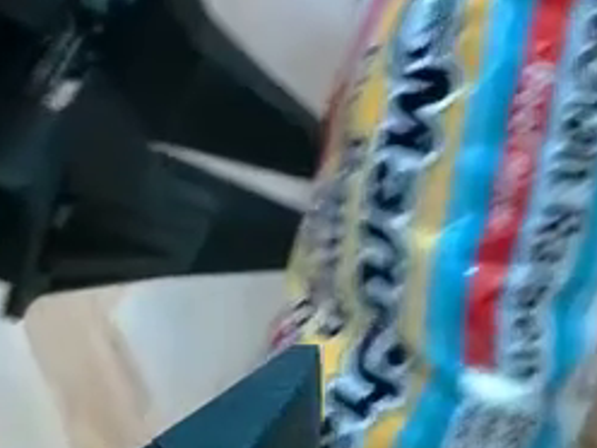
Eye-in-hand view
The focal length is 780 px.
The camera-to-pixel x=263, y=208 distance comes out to 19.5 centimetres.
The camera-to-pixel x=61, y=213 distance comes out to 16.8 centimetres.
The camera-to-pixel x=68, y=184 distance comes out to 16.6 centimetres.
